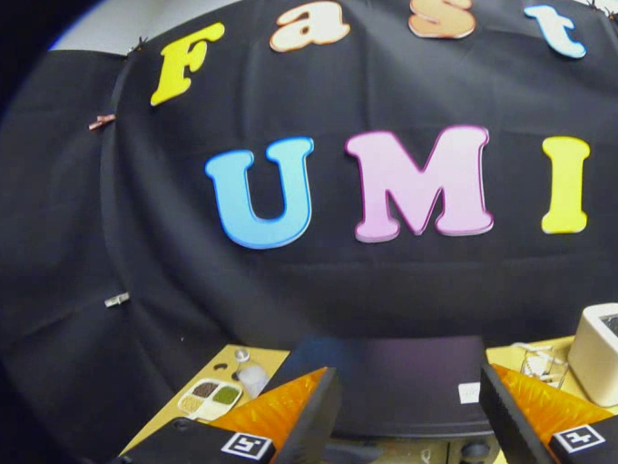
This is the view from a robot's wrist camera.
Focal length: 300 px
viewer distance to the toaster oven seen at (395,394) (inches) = 11.7
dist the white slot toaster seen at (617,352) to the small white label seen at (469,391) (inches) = 11.5
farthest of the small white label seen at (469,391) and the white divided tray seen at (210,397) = white divided tray
